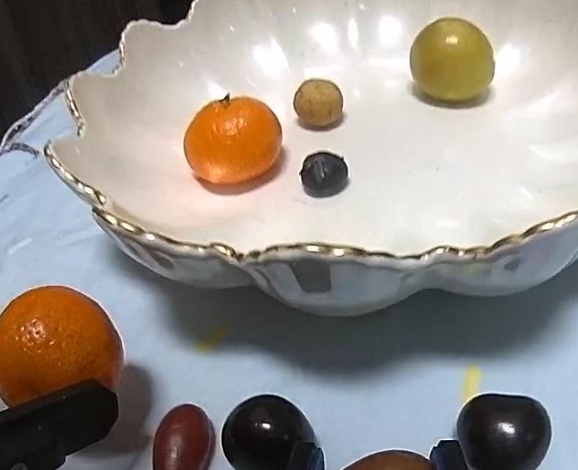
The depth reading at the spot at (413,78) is 26.8 centimetres.
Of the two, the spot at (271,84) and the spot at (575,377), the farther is the spot at (271,84).
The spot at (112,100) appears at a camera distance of 24.1 centimetres.
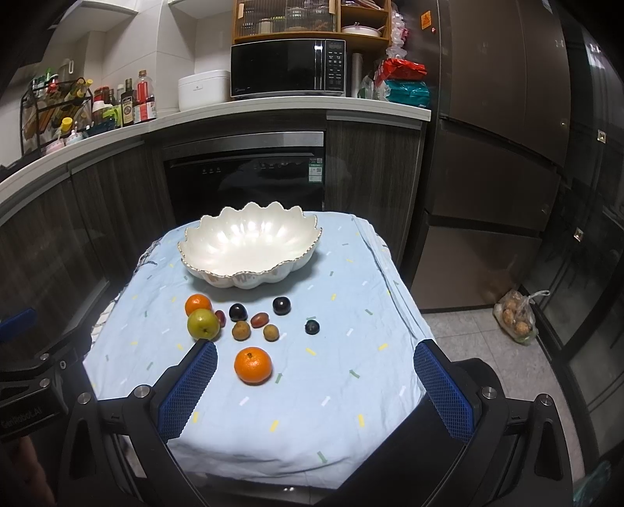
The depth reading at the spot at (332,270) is 45.4 centimetres.
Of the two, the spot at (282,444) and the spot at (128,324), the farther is the spot at (128,324).
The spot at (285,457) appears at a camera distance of 19.2 centimetres.
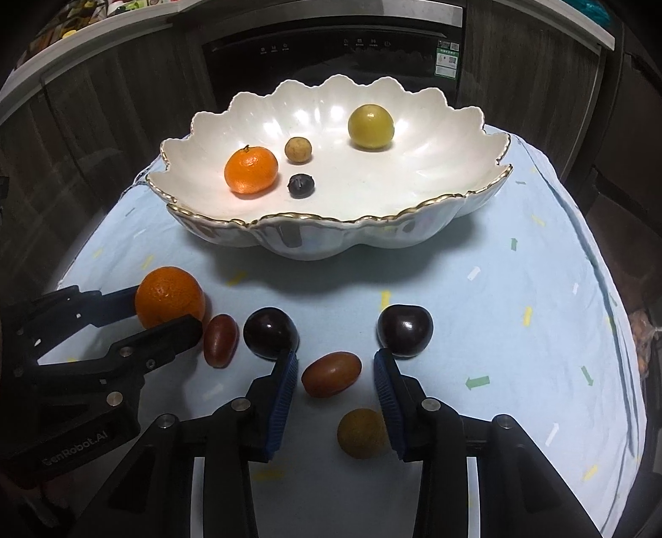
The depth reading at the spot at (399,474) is 8.7 centimetres.
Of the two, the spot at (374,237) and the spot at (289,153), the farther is the spot at (289,153).
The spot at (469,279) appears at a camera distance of 14.9 centimetres.
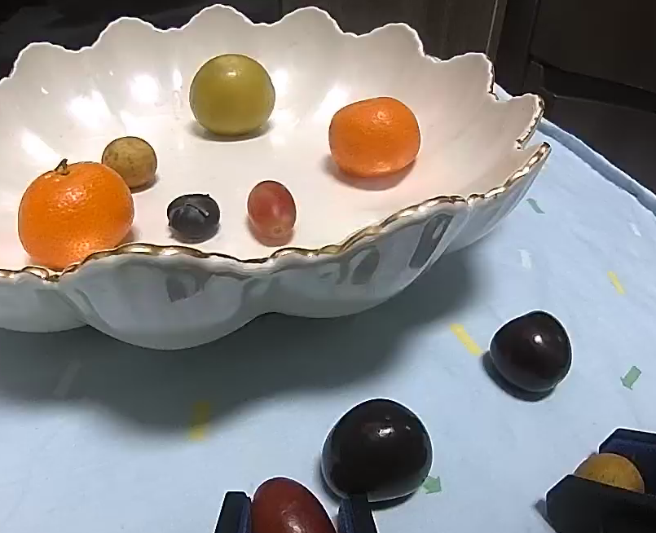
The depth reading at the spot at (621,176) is 29.7 centimetres.
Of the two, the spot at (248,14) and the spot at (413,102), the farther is the spot at (248,14).
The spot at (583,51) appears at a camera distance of 60.3 centimetres.
